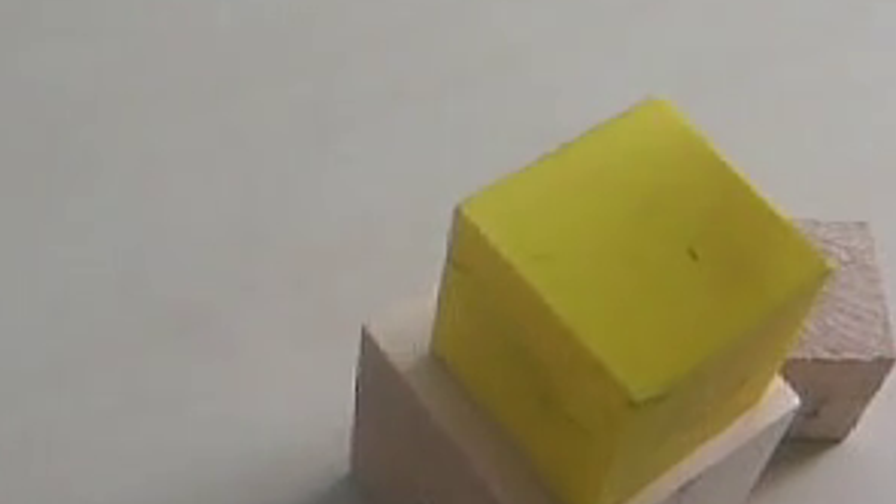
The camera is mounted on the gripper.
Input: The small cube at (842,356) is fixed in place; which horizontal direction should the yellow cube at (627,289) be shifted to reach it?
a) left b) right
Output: b
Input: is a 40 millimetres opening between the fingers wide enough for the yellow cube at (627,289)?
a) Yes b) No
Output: b
